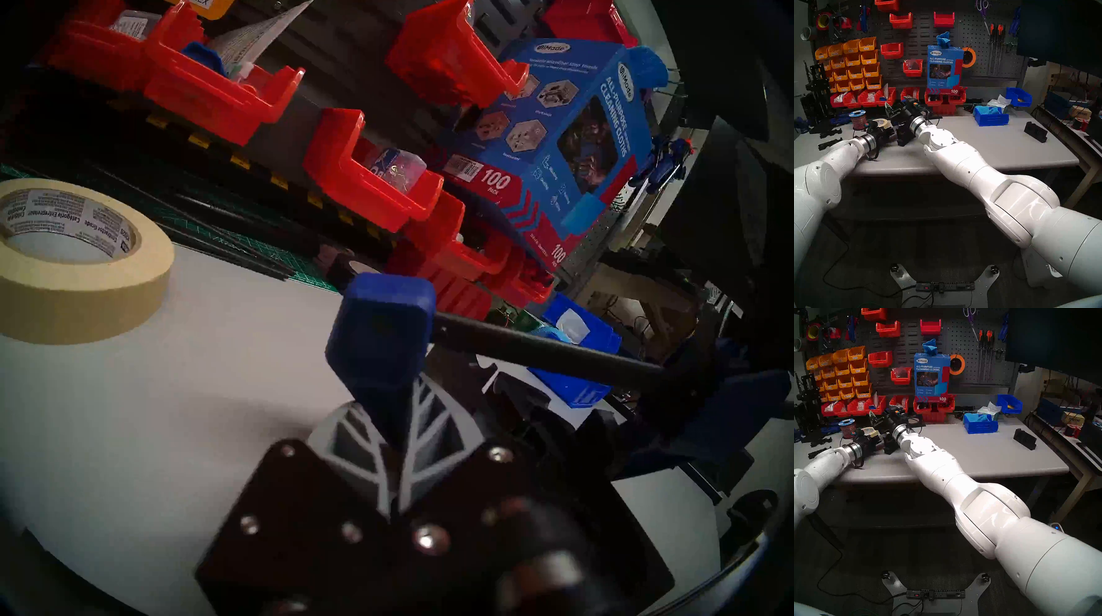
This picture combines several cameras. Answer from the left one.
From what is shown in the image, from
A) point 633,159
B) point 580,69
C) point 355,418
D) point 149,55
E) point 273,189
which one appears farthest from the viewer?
point 273,189

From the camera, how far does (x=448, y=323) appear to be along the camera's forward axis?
0.341 feet

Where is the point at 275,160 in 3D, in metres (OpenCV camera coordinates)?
(-0.145, -0.178, 0.342)

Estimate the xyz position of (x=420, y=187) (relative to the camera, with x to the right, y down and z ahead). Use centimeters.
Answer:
(2.4, -12.1, 29.3)

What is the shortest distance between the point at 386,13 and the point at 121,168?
0.354m

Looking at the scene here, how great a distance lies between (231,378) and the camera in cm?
12.9

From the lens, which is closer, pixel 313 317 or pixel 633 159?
pixel 313 317

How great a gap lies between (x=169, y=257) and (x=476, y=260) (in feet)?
0.974

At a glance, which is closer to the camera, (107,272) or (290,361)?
(107,272)

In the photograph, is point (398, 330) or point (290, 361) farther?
point (290, 361)

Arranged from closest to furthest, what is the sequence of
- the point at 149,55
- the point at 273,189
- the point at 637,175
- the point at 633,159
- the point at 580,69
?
the point at 149,55
the point at 580,69
the point at 633,159
the point at 273,189
the point at 637,175

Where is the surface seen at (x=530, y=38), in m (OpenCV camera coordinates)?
(0.179, -0.361, 0.334)

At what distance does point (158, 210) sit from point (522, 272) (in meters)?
0.414

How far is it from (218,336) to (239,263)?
0.340ft

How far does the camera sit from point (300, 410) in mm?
138

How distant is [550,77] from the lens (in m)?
0.292

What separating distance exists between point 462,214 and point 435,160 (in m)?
0.121

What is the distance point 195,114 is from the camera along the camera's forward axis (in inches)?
7.07

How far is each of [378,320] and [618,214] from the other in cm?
95.7

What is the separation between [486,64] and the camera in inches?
10.12

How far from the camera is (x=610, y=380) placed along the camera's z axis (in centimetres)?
10.3

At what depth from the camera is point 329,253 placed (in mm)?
370

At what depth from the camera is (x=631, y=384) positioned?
0.339 feet
